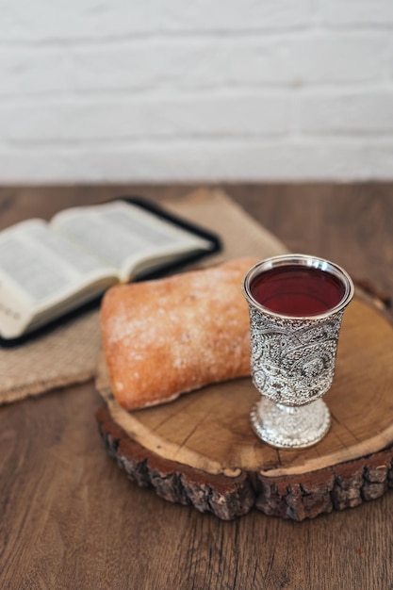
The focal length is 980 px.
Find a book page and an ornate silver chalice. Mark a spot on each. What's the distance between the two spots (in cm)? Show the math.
Book page: at (124, 235), depth ≈ 89.6 cm
Ornate silver chalice: at (294, 345), depth ≈ 60.2 cm
Difference in the image plane ≈ 15.3 cm
Depth difference = 89.6 − 60.2 = 29.4 cm
Distance = √(difference in the image plane² + depth difference²) = √(15.3² + 29.4²) = 33.1 cm
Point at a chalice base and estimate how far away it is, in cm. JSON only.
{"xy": [290, 423], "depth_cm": 65.6}
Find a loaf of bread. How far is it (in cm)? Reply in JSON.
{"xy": [176, 334], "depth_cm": 69.3}
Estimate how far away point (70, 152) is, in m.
1.169
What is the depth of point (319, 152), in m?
1.120
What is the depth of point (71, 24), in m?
1.056
